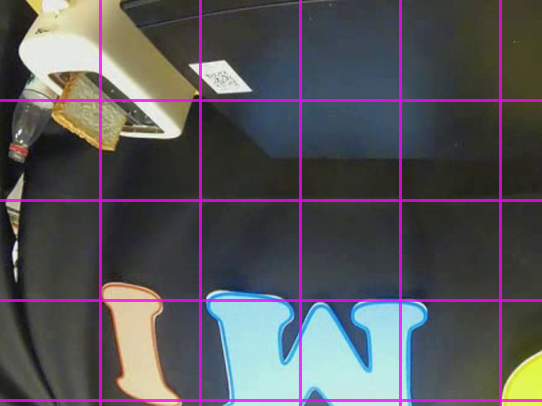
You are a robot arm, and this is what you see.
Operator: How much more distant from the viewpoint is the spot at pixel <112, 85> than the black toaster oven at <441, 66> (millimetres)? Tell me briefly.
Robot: by 187 millimetres
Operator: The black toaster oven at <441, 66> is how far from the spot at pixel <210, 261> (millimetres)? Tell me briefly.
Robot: 559 millimetres
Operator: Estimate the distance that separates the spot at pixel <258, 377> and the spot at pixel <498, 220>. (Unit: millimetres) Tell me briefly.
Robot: Somewhere around 480 millimetres.
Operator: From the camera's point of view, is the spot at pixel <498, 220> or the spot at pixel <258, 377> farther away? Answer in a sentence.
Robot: The spot at pixel <258, 377> is the more distant one.
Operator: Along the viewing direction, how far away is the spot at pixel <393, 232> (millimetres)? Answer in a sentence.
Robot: Its depth is about 552 millimetres.
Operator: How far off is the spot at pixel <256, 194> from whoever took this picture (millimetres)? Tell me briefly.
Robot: About 652 millimetres.
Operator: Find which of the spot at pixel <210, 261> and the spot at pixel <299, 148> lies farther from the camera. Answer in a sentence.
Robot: The spot at pixel <210, 261> lies farther out.
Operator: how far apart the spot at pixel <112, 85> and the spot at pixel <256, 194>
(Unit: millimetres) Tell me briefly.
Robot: Estimated: 342 millimetres.
